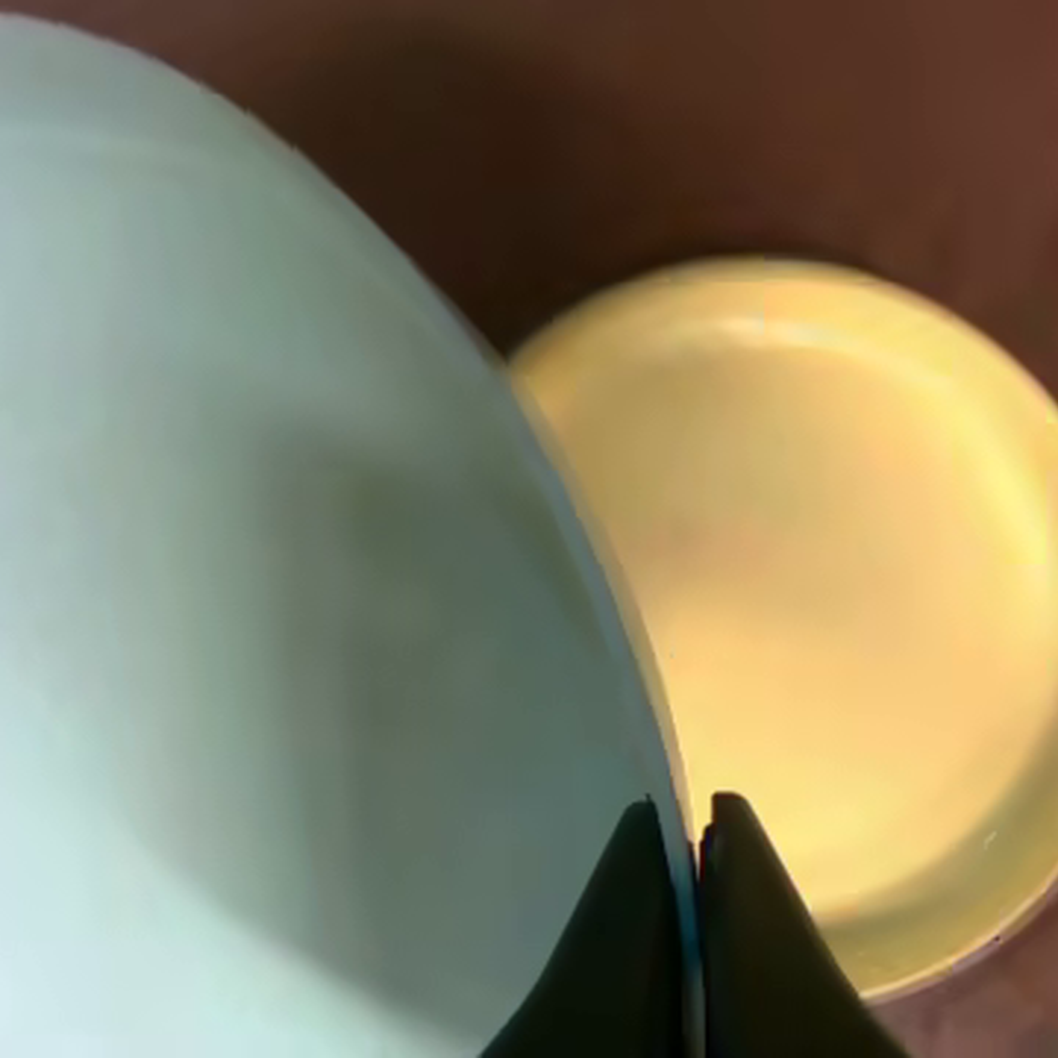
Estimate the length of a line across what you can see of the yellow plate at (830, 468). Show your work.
True size: about 19.7 cm
Opposite edges: (738, 263), (1016, 921)
Size in pixels = sqrt((1016 - 738)^2 + (921 - 263)^2) = 714 px
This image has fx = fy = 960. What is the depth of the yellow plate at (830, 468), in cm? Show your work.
Depth = focal length * true size / size in pixels = 960 * 19.7 / 714 = 26.5 cm
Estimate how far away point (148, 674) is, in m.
0.119
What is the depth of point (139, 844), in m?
0.124
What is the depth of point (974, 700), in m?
0.265
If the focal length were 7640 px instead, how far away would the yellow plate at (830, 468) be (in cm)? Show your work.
Depth = focal length * true size / size in pixels = 7640 * 19.7 / 714 = 210.8 cm
